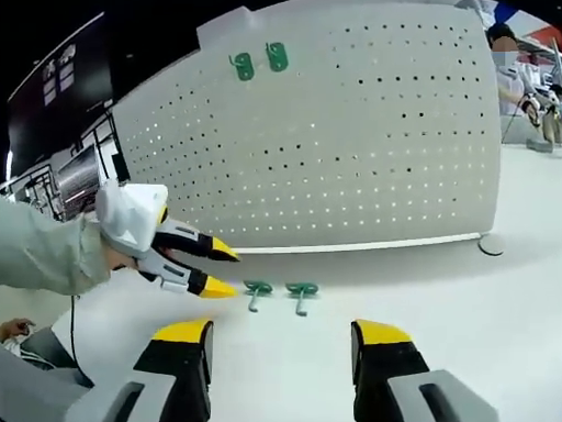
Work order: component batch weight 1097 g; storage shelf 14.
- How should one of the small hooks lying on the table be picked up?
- Grasp it gently but firmly between the fingertips, keeping it steady as it is lifted.
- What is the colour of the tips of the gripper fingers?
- Yellow.
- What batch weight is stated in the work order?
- The stated batch weight is 1097 g.
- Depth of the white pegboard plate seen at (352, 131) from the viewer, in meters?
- Approximately 0.293 m.
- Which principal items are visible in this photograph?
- A perforated board, green hooks, grippers and a table.
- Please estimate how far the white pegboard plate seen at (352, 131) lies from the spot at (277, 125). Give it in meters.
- That's roughly 0.107 m.
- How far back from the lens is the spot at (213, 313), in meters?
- About 0.299 m from the camera.
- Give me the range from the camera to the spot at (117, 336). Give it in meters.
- Around 0.266 m.
